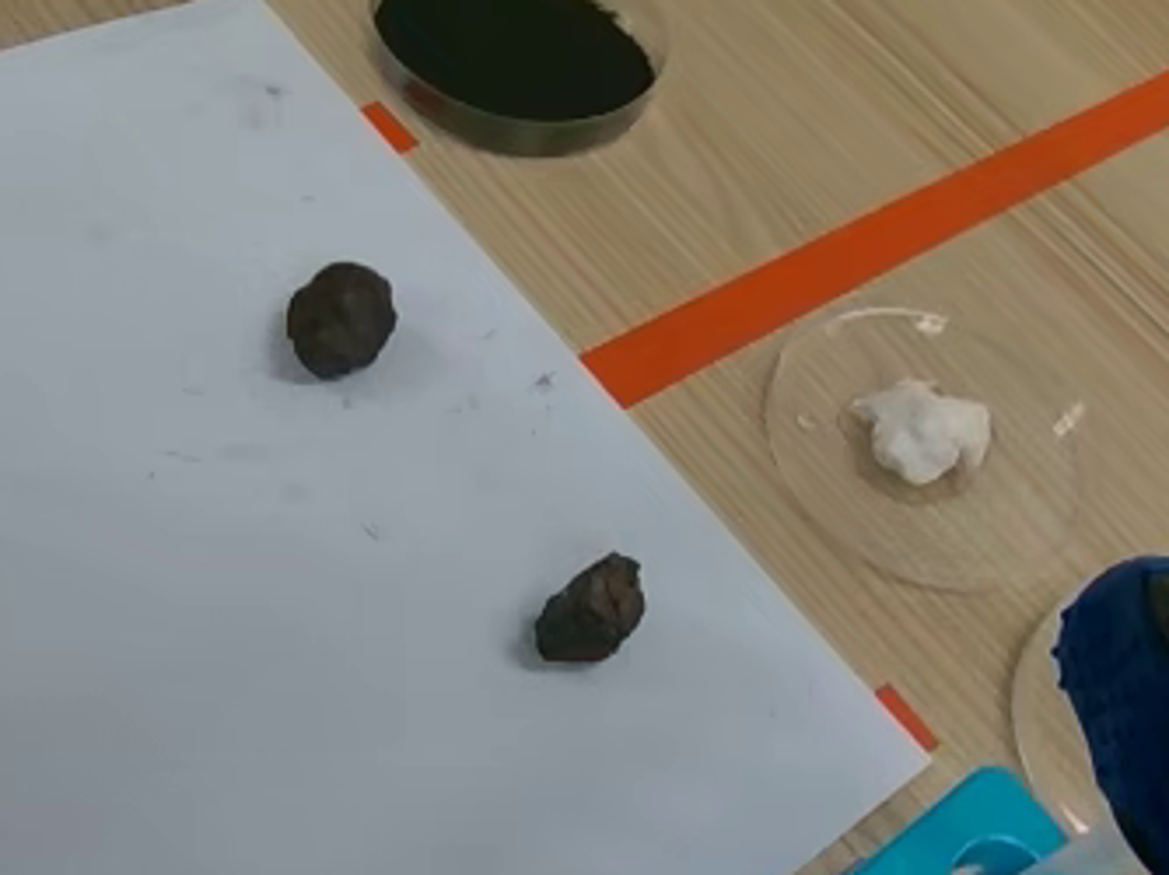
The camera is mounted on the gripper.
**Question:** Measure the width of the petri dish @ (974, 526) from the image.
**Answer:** 8.9 cm

